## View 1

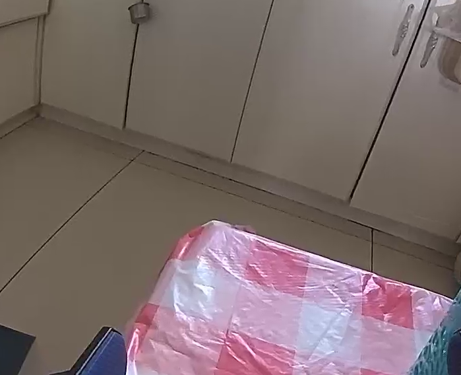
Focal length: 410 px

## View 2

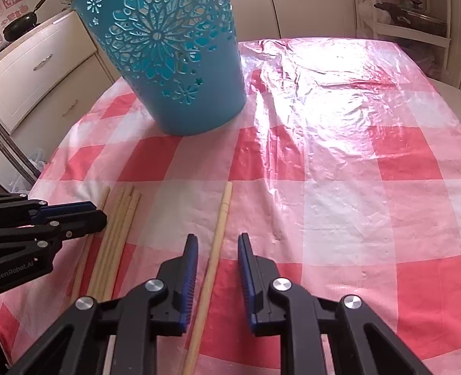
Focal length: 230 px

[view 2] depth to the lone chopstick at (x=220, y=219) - 15 centimeters
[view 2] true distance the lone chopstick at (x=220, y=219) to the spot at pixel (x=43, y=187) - 26 centimeters
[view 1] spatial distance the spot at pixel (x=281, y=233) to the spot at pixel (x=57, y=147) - 77 centimeters
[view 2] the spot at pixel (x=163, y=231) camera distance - 15 centimeters
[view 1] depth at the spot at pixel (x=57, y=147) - 125 centimeters
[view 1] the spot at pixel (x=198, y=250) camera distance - 36 centimeters
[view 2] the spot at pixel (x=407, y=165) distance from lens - 13 centimeters
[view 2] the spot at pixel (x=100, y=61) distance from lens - 117 centimeters
